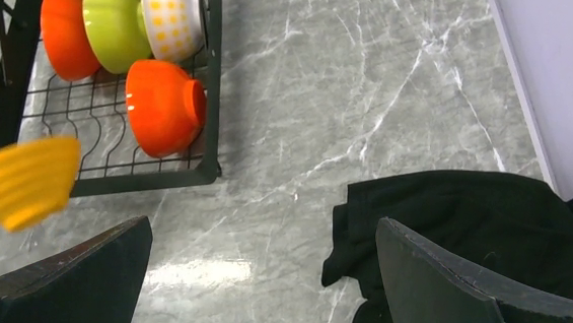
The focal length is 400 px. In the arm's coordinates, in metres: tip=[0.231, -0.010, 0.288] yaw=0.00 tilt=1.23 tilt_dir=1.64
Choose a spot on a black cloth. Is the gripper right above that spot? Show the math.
Black cloth: at (503, 221)
Where the gripper would land: (325, 285)
Error right in the picture ≈ 0.170 m
Error up in the picture ≈ 0.055 m
Picture right, in the arm's axes = (cos(yaw), sin(yaw)) = (cos(0.00), sin(0.00)) = (1.000, 0.000)
Picture up, in the arm's axes = (-sin(yaw), cos(yaw)) = (0.000, 1.000)
Move = error right * picture right + error up * picture up = 0.170 * (1.000, 0.000) + 0.055 * (0.000, 1.000) = (0.170, 0.055) m
Goal = tip + move = (0.231, -0.010) + (0.170, 0.055) = (0.401, 0.045) m
Distance to move = sqrt(0.170^2 + 0.055^2) = 0.179 m
Lined up (within 0.02 m)? 0.179 >= 0.02, so no
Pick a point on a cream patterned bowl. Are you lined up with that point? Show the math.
Cream patterned bowl: at (169, 5)
Where the gripper would land: (325, 285)
Error right in the picture ≈ -0.155 m
Error up in the picture ≈ 0.296 m
Picture right, in the arm's axes = (cos(yaw), sin(yaw)) = (cos(0.00), sin(0.00)) = (1.000, 0.000)
Picture up, in the arm's axes = (-sin(yaw), cos(yaw)) = (0.000, 1.000)
Move = error right * picture right + error up * picture up = -0.155 * (1.000, 0.000) + 0.296 * (0.000, 1.000) = (-0.155, 0.296) m
Goal = tip + move = (0.231, -0.010) + (-0.155, 0.296) = (0.076, 0.286) m
Distance to move = sqrt((-0.155)^2 + 0.296^2) = 0.334 m
Lined up (within 0.02 m)? 0.334 >= 0.02, so no
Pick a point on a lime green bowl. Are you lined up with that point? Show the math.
Lime green bowl: at (113, 18)
Where the gripper would land: (325, 285)
Error right in the picture ≈ -0.228 m
Error up in the picture ≈ 0.294 m
Picture right, in the arm's axes = (cos(yaw), sin(yaw)) = (cos(0.00), sin(0.00)) = (1.000, 0.000)
Picture up, in the arm's axes = (-sin(yaw), cos(yaw)) = (0.000, 1.000)
Move = error right * picture right + error up * picture up = -0.228 * (1.000, 0.000) + 0.294 * (0.000, 1.000) = (-0.228, 0.294) m
Goal = tip + move = (0.231, -0.010) + (-0.228, 0.294) = (0.003, 0.284) m
Distance to move = sqrt((-0.228)^2 + 0.294^2) = 0.372 m
Lined up (within 0.02 m)? 0.372 >= 0.02, so no
